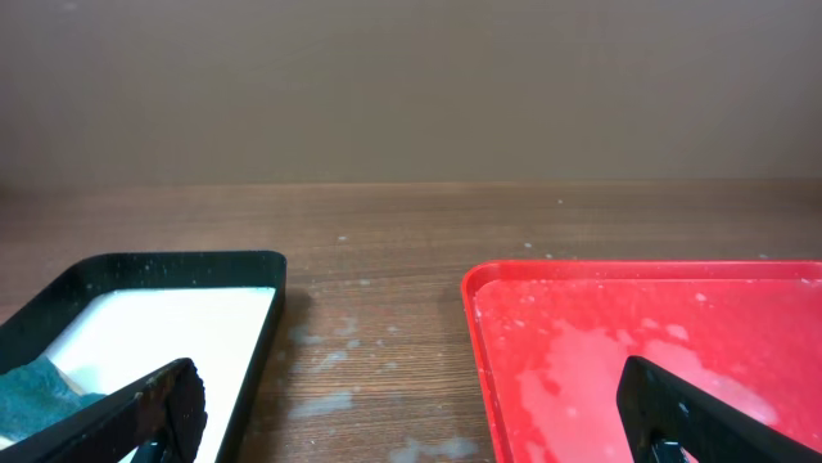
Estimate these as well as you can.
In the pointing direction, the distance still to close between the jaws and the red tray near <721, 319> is 223 mm.
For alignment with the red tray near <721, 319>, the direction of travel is right.
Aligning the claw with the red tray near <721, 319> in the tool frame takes 272 mm right and 156 mm down.
